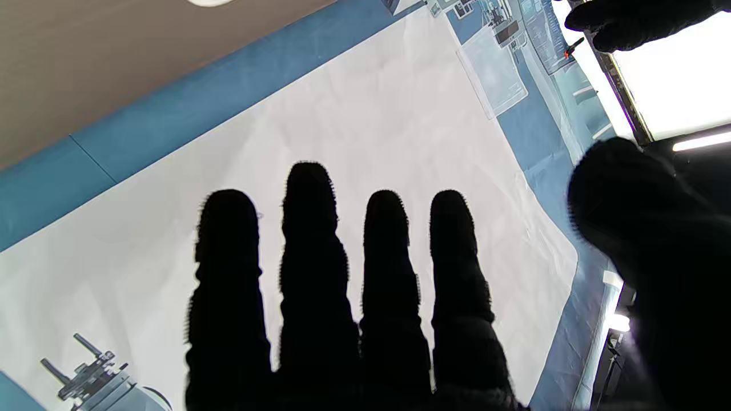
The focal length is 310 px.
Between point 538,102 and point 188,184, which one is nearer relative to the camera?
point 188,184

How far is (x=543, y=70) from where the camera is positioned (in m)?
1.006

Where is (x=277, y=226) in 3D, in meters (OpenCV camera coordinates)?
(-0.171, 0.042, 0.561)

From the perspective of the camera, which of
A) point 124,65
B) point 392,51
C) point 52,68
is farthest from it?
point 392,51

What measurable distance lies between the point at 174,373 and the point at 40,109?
0.395m

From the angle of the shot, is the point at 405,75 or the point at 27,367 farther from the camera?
the point at 405,75

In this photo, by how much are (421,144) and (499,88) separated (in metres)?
0.346

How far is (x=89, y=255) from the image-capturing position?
43.3cm

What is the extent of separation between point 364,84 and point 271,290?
45.4 centimetres

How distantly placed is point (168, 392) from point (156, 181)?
323 mm

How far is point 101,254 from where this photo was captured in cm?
43.9

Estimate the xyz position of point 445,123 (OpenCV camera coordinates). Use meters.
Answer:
(0.180, -0.199, 0.777)

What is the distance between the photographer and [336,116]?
0.632 metres

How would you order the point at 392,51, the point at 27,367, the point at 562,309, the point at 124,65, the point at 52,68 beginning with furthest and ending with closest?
the point at 562,309
the point at 392,51
the point at 27,367
the point at 124,65
the point at 52,68

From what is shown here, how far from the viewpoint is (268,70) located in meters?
0.572

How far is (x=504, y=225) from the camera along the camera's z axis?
0.864 meters

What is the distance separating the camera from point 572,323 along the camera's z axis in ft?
3.285

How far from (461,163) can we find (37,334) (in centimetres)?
82.0

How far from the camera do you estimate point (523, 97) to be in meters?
0.946

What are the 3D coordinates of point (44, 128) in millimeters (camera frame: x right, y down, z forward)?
(-366, -82, 341)

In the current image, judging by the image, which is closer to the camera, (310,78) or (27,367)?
(27,367)

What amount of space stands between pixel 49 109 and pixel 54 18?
0.434 ft

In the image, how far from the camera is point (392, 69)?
70.6 cm
